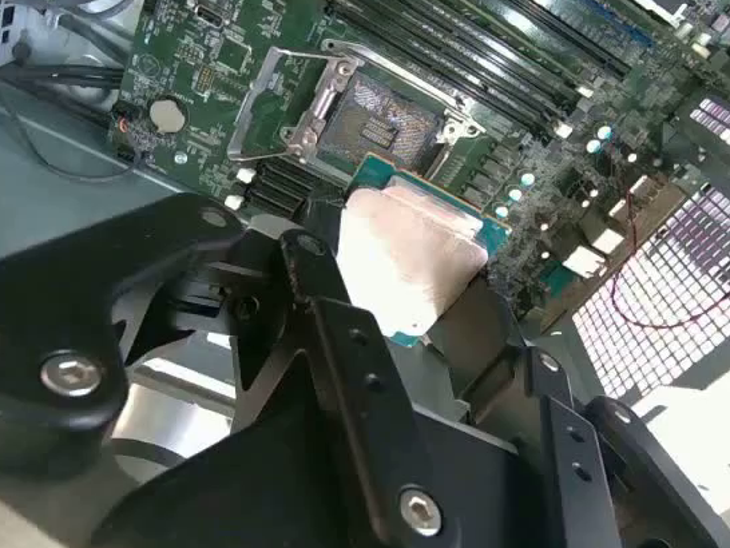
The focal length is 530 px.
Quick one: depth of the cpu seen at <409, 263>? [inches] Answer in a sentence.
From the viewpoint of this photo, the cpu seen at <409, 263> is 5.7in away.
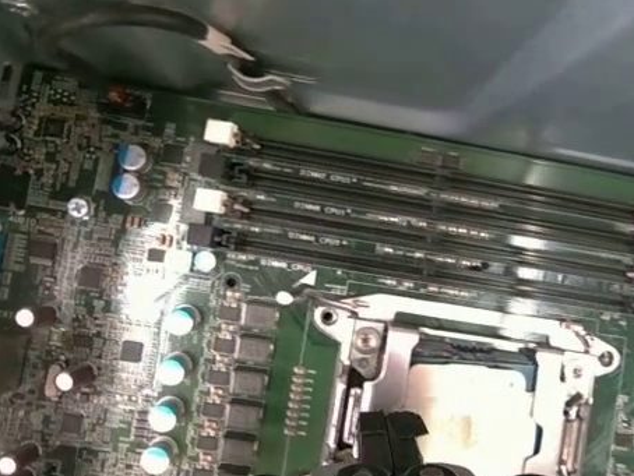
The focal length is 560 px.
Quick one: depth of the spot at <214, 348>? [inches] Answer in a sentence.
From the viewpoint of this photo, the spot at <214, 348> is 6.9in away.
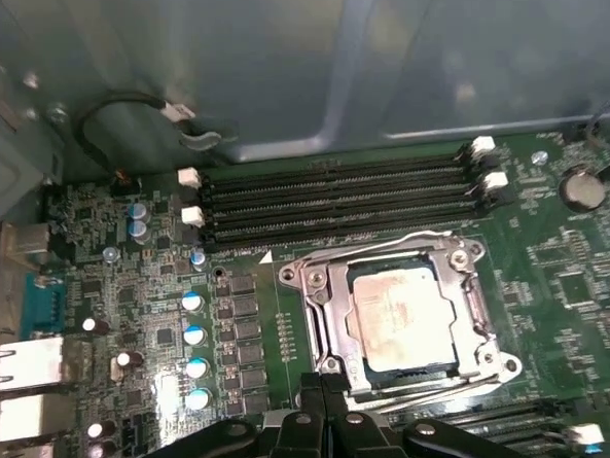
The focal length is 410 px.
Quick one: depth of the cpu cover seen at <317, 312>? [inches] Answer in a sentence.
From the viewpoint of this photo, the cpu cover seen at <317, 312> is 7.2in away.
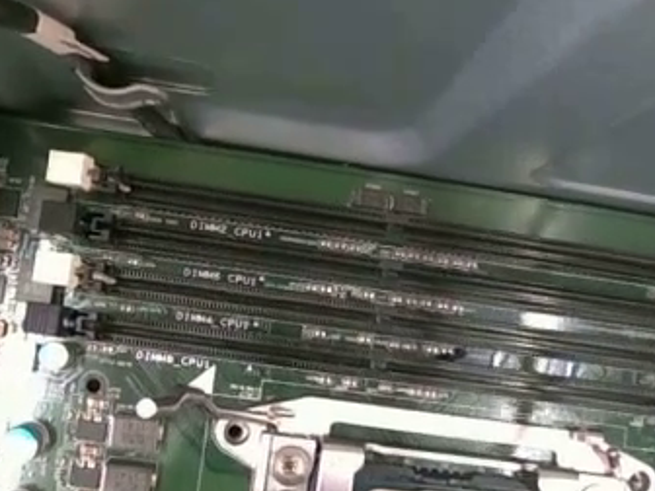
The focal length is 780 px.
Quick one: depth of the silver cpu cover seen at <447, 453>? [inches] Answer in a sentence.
From the viewpoint of this photo, the silver cpu cover seen at <447, 453> is 6.7in away.
